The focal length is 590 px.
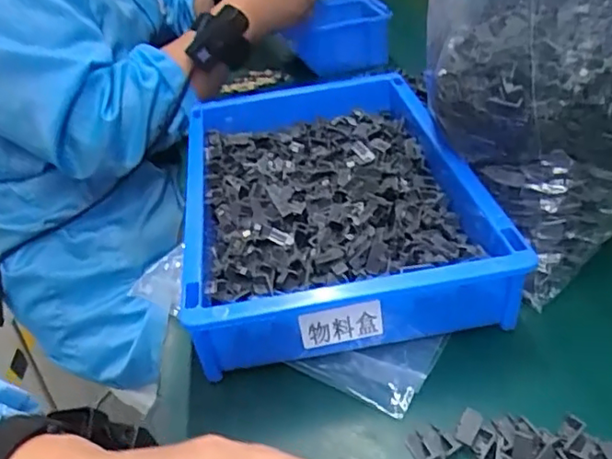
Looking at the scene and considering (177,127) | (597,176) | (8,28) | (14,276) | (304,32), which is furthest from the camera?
(304,32)

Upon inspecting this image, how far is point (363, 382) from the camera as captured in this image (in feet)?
1.213

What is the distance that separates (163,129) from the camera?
0.634 metres

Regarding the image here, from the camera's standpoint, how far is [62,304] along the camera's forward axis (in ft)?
2.373

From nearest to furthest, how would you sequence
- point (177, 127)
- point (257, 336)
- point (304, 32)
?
point (257, 336), point (177, 127), point (304, 32)

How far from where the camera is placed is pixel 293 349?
0.372m

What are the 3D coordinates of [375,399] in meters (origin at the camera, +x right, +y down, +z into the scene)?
(0.042, 0.103, 0.358)

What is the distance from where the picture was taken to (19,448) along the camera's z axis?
0.265 meters

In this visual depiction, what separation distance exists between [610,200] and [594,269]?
0.180 ft

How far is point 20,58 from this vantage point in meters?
0.559

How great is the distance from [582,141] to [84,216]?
554mm

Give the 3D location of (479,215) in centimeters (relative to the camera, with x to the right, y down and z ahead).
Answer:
(12.3, -1.0, 42.1)

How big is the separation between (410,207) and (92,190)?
423 mm

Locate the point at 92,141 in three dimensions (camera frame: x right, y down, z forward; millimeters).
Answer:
(-220, -91, 600)

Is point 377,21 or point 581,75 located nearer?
point 581,75

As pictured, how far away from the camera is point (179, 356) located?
40.0 centimetres

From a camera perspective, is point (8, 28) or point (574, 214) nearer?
point (574, 214)

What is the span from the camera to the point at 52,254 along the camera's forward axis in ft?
2.322

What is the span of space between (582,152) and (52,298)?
0.611 m

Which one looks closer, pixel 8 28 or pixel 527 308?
pixel 527 308

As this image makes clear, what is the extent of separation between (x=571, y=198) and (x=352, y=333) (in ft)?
0.565

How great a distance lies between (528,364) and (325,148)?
9.87 inches

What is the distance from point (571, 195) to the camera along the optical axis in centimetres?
39.5
